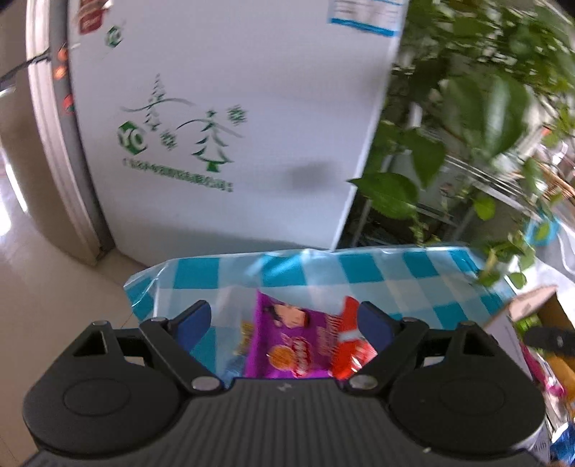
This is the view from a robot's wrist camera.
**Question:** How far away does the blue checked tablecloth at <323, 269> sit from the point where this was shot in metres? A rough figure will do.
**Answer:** Approx. 0.35 metres.

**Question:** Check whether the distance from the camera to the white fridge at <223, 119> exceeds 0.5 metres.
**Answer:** No.

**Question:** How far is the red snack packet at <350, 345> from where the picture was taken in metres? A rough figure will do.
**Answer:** Approx. 0.21 metres.

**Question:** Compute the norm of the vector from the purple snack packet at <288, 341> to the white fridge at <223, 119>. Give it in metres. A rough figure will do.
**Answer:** Approx. 0.25 metres.

